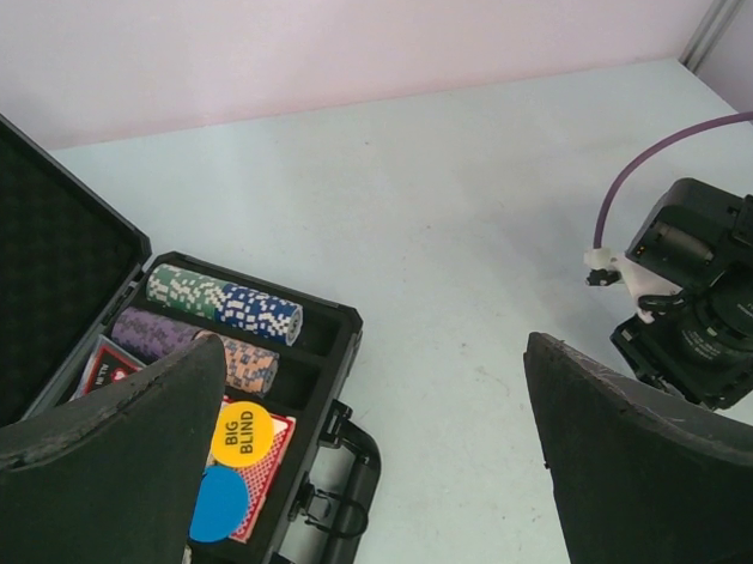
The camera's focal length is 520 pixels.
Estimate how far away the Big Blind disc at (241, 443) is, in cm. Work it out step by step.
True span: about 4.8 cm
Edges: (235, 467), (253, 404)
Apparent span = sqrt((253 - 235)^2 + (467 - 404)^2) = 66 px
Distance = focal length * true span / apparent span = 520 * 4.8 / 66 = 37.8 cm
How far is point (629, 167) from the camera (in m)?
0.641
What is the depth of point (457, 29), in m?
0.710
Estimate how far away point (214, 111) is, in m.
0.685
